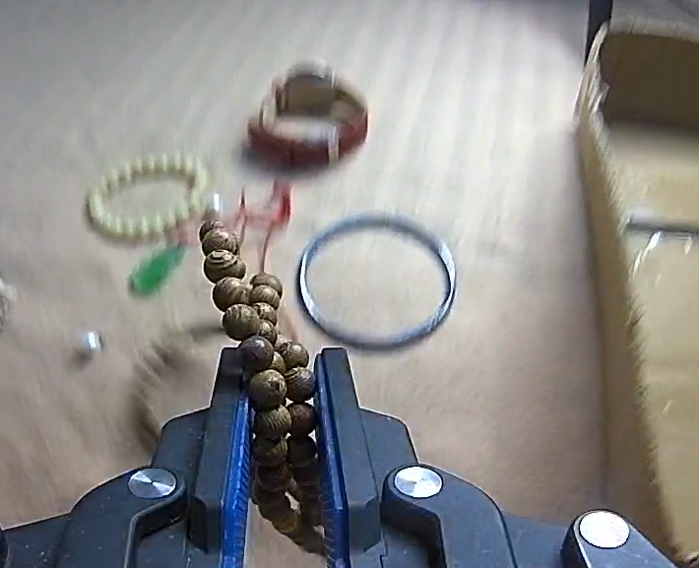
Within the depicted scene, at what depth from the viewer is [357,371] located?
9.82 inches

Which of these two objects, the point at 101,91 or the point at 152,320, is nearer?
the point at 152,320

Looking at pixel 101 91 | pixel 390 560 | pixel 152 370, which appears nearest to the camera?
pixel 390 560

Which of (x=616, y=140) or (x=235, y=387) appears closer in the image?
(x=235, y=387)

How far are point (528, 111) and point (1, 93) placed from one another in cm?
35.0

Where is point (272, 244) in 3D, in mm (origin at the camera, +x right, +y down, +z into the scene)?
(-37, -19, 285)

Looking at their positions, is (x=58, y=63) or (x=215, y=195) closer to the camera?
(x=215, y=195)

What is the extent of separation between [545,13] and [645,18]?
8.5 cm

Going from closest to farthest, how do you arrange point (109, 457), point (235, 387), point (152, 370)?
point (235, 387) → point (109, 457) → point (152, 370)

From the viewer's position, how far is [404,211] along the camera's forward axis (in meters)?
0.29

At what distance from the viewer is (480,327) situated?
25.8 centimetres

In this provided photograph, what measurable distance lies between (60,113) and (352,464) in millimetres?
342

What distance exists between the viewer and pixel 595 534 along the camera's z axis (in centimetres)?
7.1

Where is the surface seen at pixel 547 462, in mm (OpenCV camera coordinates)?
(79, 72, 225)

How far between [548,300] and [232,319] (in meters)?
0.19

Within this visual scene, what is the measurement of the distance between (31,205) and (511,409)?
10.50 inches

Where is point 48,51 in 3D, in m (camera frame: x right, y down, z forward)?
(-0.220, -0.168, 0.381)

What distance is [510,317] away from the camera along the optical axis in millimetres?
261

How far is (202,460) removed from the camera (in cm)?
8.6

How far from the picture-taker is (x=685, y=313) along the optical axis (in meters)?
0.25

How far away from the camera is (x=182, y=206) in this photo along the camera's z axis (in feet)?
0.98

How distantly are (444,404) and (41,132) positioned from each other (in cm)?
28.4

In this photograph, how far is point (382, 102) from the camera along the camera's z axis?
0.34 m
